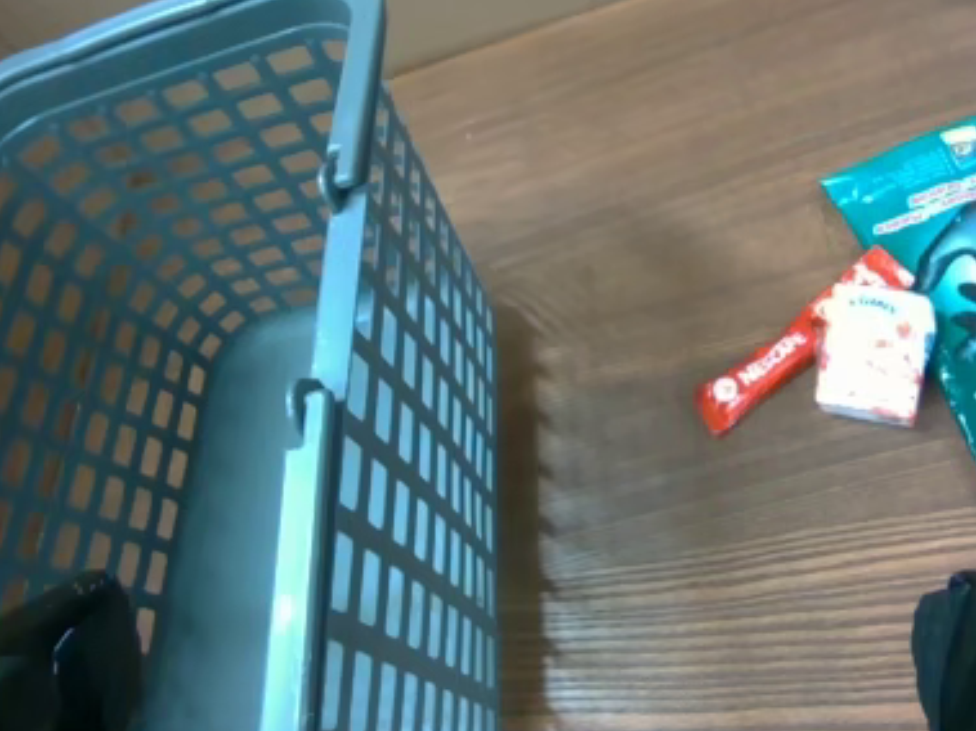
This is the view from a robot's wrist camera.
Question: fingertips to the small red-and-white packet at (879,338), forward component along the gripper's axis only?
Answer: Roughly 35.3 centimeters

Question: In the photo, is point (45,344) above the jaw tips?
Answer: Yes

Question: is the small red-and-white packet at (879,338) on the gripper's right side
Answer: Yes

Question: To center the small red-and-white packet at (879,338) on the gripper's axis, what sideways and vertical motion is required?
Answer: 19.3 centimeters to the right, then 14.7 centimeters down

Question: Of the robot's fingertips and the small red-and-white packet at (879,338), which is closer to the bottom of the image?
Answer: The robot's fingertips

